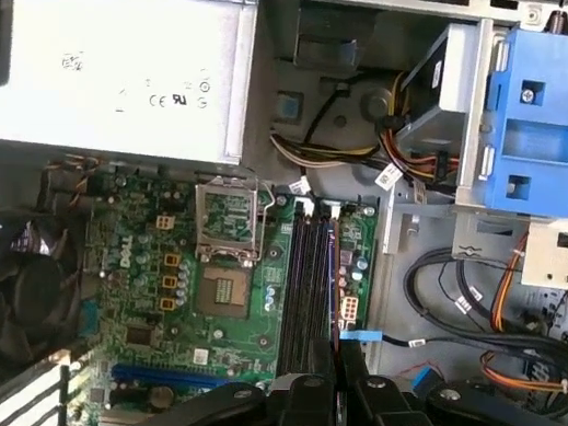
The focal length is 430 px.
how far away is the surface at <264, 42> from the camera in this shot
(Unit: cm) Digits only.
24.4
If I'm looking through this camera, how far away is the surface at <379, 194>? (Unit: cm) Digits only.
36.0
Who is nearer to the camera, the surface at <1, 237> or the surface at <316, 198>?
surface at <1, 237>
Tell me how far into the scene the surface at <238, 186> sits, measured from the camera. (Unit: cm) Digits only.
33.0
